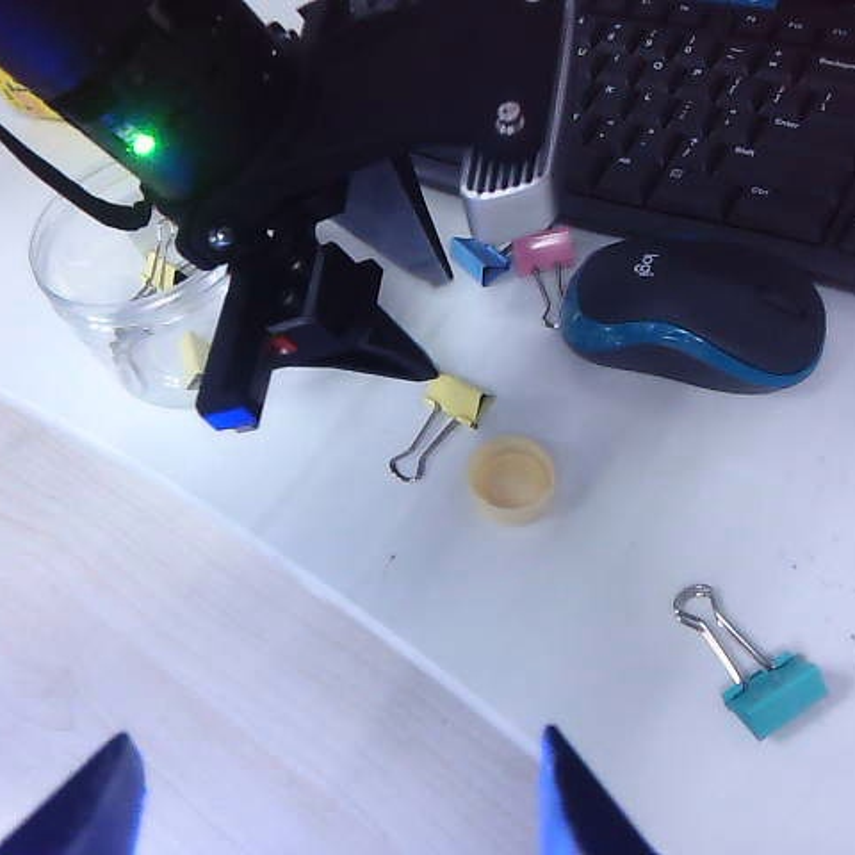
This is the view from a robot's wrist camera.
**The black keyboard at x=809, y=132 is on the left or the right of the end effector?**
right

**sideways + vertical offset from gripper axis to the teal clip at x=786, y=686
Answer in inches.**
4.5 inches to the right; 4.3 inches down

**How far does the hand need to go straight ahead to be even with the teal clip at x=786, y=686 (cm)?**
10.5 centimetres

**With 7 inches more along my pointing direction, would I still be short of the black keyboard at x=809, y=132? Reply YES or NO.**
YES

